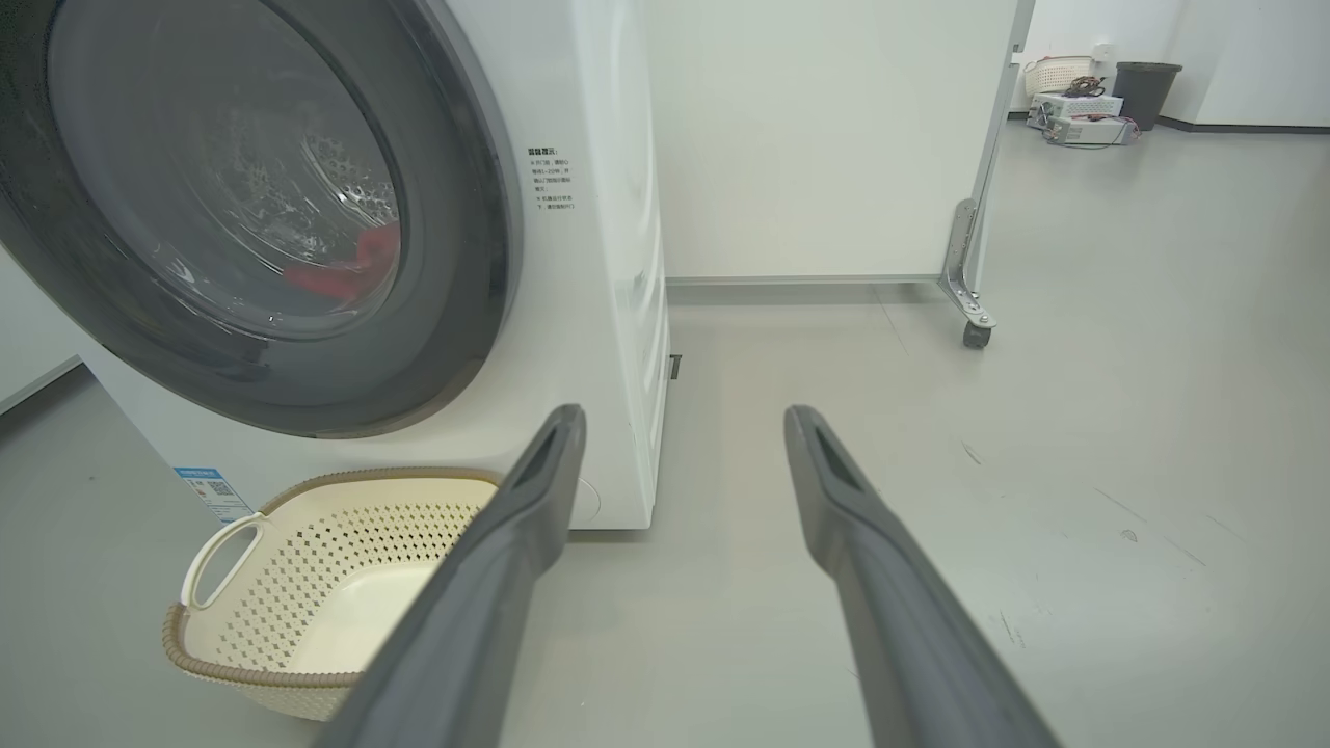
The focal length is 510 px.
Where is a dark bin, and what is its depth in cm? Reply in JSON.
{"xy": [1147, 90], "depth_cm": 194.4}
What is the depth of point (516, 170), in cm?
35.3
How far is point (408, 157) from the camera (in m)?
0.34
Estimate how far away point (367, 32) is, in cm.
28.9
